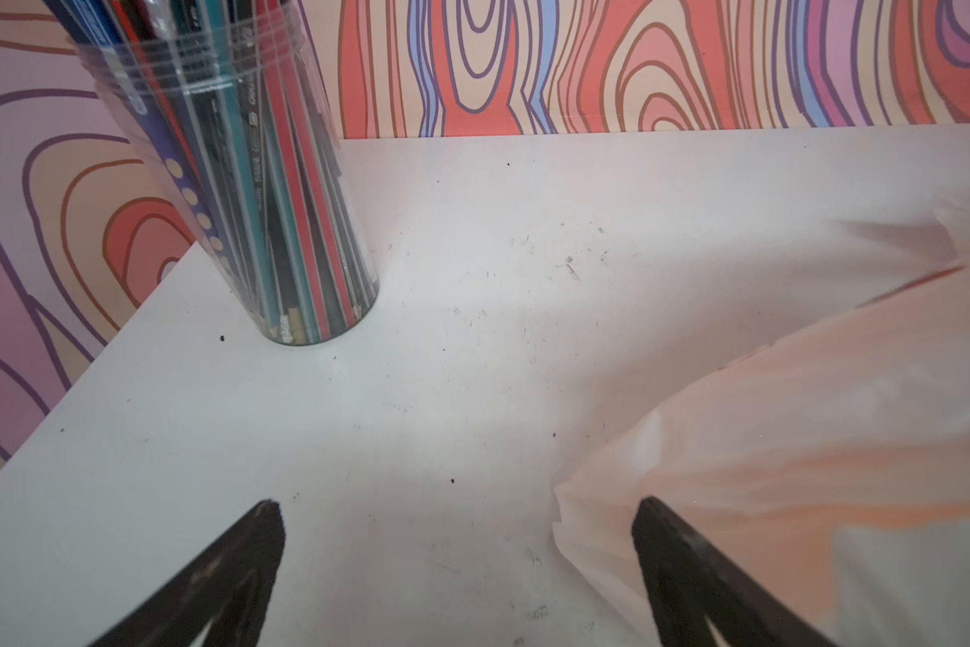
In the image, to point at the pen cup at (217, 100), up or down for the end effector?
Head up to aim at the pen cup at (217, 100).
Please estimate how far the pen cup at (217, 100) lies ahead of the gripper tips along its pointing axis.
Around 0.084 m to go.
left shift needed to align gripper with the pen cup at (217, 100)? Answer yes or no.
yes
